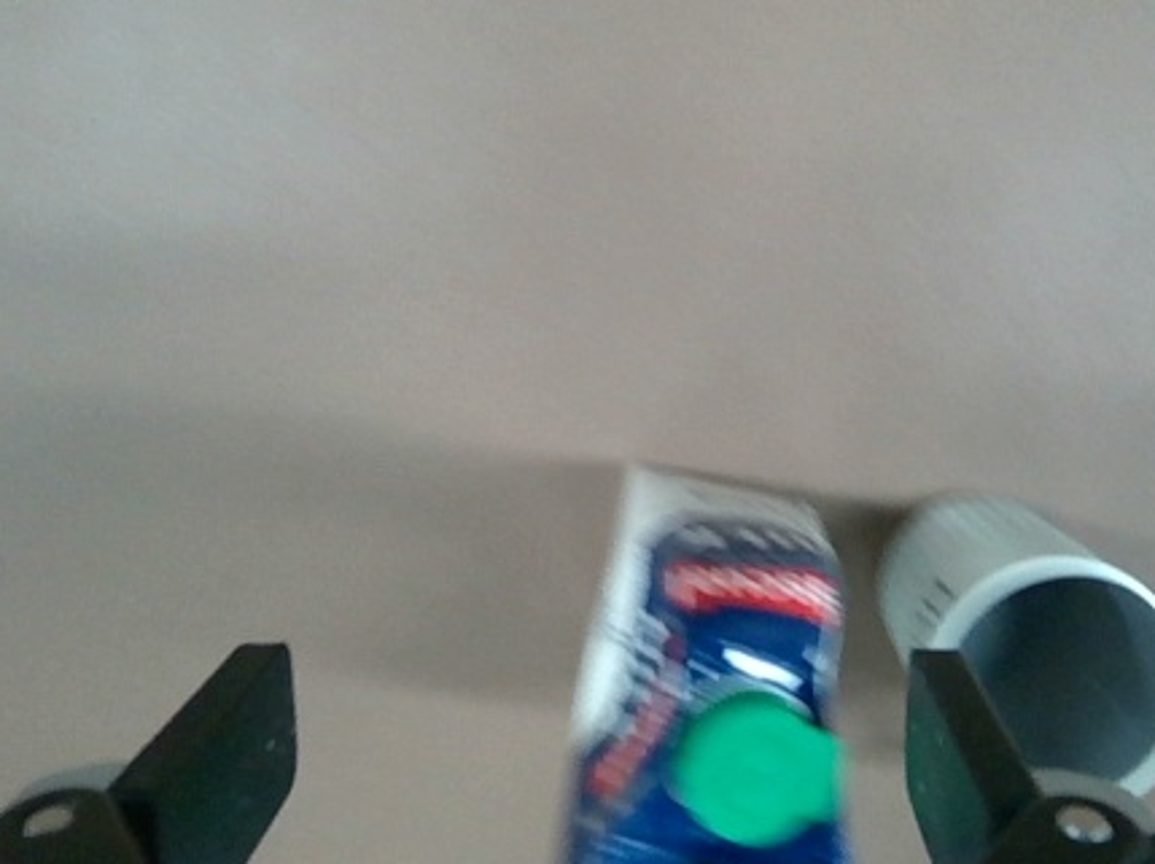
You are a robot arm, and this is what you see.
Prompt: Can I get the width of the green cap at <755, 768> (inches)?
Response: about 1.3 in

